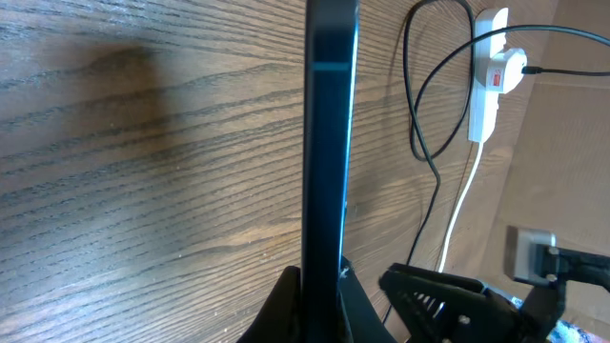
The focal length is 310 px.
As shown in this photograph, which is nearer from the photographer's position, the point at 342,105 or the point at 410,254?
the point at 342,105

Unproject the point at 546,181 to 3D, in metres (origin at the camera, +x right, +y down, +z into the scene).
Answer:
(0.628, 0.024, 0.800)

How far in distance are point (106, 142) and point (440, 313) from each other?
24.9cm

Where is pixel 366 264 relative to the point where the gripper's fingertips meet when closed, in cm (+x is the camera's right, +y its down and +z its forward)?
(7.7, 8.2, 29.2)

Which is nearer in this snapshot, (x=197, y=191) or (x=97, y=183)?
(x=97, y=183)

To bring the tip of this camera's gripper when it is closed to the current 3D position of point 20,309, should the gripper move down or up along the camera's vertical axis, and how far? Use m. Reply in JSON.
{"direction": "down", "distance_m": 0.031}

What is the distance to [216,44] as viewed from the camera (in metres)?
0.175

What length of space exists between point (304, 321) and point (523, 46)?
76.2 centimetres

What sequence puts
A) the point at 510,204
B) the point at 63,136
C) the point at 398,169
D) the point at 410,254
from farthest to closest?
the point at 510,204, the point at 410,254, the point at 398,169, the point at 63,136

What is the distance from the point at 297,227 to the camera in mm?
271

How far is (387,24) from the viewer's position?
0.282 meters

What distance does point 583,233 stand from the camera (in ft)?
2.508

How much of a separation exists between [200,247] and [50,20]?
0.142 m

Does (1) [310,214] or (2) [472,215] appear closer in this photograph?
(1) [310,214]

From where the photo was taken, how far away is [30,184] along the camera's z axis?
0.134 metres

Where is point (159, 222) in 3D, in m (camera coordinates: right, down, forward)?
(-0.085, 0.029, 0.181)

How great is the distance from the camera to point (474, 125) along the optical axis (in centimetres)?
50.8

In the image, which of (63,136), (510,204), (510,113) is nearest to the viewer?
(63,136)

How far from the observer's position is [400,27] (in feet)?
0.980

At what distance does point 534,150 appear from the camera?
2.658 ft

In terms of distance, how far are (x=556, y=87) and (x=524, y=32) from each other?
0.855 ft

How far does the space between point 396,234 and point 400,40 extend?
25.0 cm

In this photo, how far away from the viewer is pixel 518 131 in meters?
0.806

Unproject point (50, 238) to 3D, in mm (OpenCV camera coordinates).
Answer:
(-120, 31, 145)

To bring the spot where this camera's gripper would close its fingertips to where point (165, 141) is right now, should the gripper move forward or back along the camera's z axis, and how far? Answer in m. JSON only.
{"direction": "forward", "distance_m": 0.075}

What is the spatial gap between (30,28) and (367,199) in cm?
29.7

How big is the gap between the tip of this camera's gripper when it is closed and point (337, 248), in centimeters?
3.3
